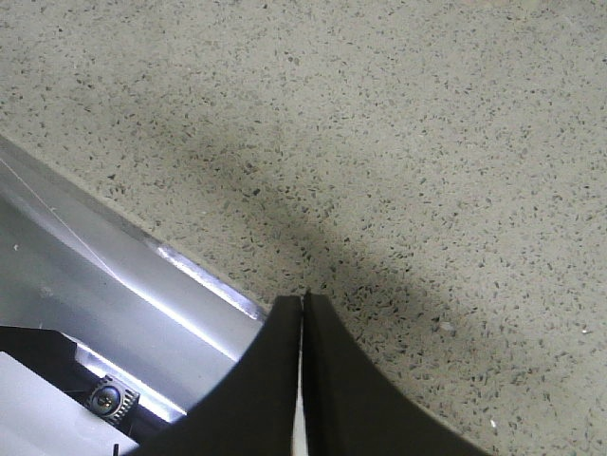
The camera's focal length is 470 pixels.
How far back from the lens is pixel 156,177 in cm? Answer: About 21.6 cm.
I need to know which is nearer the camera, pixel 445,404 or pixel 534,73. Answer: Pixel 445,404.
Okay, pixel 258,230 versus pixel 273,342: which one's closer to the camera? Answer: Pixel 273,342.
Estimate the real-world distance between pixel 534,73 and pixel 258,230. [cm] Answer: About 18.3 cm.
What's the z-distance of pixel 184,259 from the camera in cm? Answer: About 20.5 cm.
Camera distance of pixel 524,357 in cm? Answer: About 19.9 cm.
